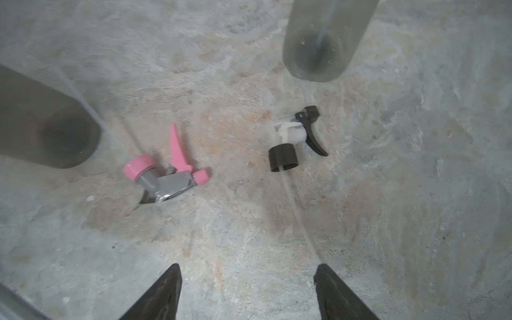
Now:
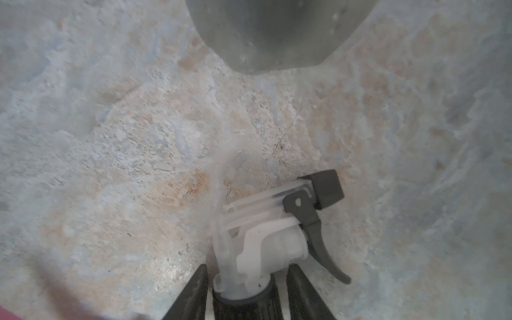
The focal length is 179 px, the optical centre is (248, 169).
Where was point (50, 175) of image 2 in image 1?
[211, 95]
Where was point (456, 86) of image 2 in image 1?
[386, 106]
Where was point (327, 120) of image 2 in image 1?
[326, 105]
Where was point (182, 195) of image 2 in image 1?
[259, 117]
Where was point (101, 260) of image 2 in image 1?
[219, 133]
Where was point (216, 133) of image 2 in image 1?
[279, 98]
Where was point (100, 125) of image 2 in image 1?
[236, 83]
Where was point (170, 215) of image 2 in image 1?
[251, 124]
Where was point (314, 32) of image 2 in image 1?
[328, 71]
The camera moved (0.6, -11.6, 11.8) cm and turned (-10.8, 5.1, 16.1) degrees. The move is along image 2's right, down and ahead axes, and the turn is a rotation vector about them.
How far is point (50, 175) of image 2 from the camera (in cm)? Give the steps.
Match in image 1: (211, 95)
Lens distortion: small
Corrected for the turn = (211, 95) rotated by (10.8, -5.1, -16.1) degrees = (163, 67)
Parallax in x = 163 - 50 = 113 px
Pixels from centre = 163 - 248 = -85 px
Depth = (focal length · move right - pixels from centre · move ahead) / parallax = (179 · 0.6 - (-85) · 11.8) / 113 = (107.4 - (-1003)) / 113 = 1110.4 / 113 = 9.8 cm
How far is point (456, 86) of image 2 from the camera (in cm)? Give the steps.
Match in image 1: (386, 106)
Lens distortion: small
Corrected for the turn = (386, 106) rotated by (10.8, -5.1, -16.1) degrees = (347, 34)
Parallax in x = 347 - 456 = -109 px
Pixels from centre = 347 - 248 = 99 px
Depth = (focal length · move right - pixels from centre · move ahead) / parallax = (179 · 0.6 - 99 · 11.8) / (-109) = (107.4 - 1168.2) / (-109) = -1060.8 / (-109) = 9.7 cm
